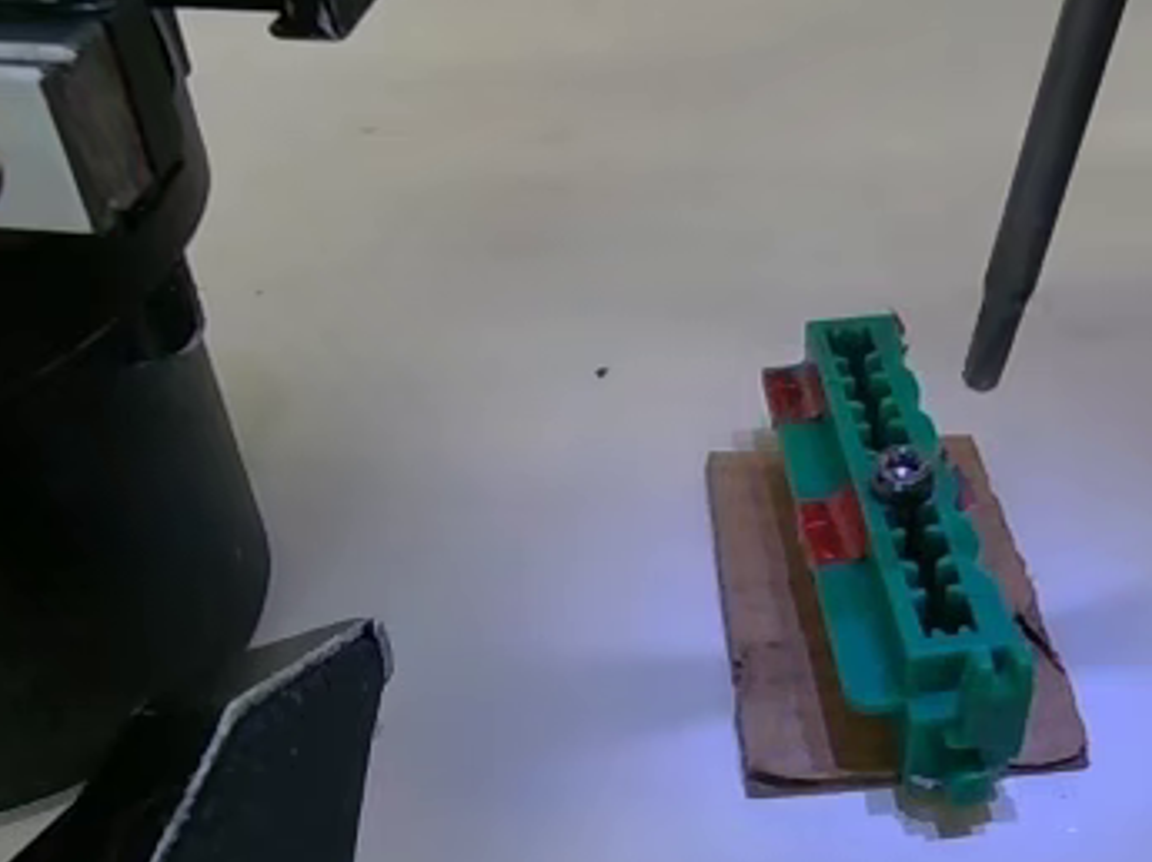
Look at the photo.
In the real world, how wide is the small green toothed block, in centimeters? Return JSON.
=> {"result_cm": 1.3}
